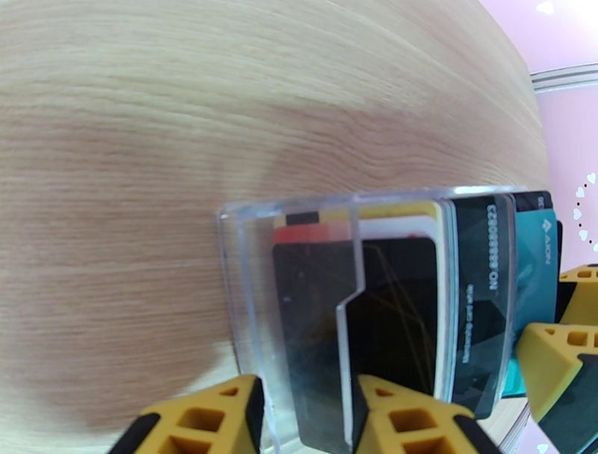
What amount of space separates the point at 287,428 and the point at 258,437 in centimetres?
3.0

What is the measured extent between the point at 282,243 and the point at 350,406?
2.33 inches

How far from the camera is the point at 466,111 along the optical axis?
0.21 meters

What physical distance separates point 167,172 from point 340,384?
87 mm

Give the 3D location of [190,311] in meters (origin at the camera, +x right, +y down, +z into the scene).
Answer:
(-0.036, 0.026, 0.097)

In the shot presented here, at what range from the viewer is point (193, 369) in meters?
0.10

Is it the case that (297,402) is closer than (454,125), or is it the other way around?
(297,402)

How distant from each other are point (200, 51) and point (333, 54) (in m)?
0.07

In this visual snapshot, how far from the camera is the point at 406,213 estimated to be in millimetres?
80

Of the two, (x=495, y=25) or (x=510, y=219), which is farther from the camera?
(x=495, y=25)

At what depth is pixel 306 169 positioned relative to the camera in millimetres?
122

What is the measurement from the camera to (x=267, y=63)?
11.2 cm

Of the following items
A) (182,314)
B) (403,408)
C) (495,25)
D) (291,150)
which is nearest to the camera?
(403,408)

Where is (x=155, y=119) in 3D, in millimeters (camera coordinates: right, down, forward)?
(-47, -37, 89)

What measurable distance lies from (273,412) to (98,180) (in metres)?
0.11

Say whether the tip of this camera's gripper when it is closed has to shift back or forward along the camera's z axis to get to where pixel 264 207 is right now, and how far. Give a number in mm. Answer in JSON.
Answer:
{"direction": "forward", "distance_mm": 20}

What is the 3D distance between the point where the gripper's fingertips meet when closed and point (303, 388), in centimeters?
1.3

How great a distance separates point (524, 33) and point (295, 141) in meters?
0.54

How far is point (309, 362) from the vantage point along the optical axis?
0.10 m

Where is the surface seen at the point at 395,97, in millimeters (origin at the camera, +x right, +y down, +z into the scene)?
(52, -74, 155)

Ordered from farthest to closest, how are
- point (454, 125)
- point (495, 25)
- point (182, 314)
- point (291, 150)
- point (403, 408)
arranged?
point (495, 25) → point (454, 125) → point (291, 150) → point (182, 314) → point (403, 408)

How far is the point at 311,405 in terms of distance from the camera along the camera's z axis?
0.327 ft

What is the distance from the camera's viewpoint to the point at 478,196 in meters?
0.09

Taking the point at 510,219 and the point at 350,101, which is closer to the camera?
the point at 510,219

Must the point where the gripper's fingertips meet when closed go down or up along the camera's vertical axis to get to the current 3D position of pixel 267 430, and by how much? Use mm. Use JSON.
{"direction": "down", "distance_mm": 34}

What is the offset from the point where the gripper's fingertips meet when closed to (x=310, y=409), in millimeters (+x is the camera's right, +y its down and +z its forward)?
(1, 15, 10)

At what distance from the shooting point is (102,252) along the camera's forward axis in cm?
8.0
